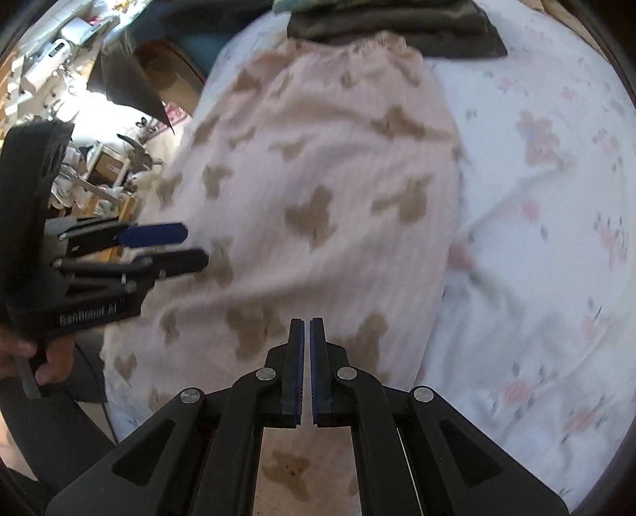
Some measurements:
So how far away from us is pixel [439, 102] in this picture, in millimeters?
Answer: 161 millimeters
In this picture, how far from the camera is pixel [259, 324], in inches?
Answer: 6.3 inches
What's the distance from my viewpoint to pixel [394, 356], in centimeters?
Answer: 12.5 centimeters
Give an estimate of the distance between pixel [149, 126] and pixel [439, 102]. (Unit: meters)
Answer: 2.664 meters
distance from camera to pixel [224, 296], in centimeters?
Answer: 17.3 centimeters
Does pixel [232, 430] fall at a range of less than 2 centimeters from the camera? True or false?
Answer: false
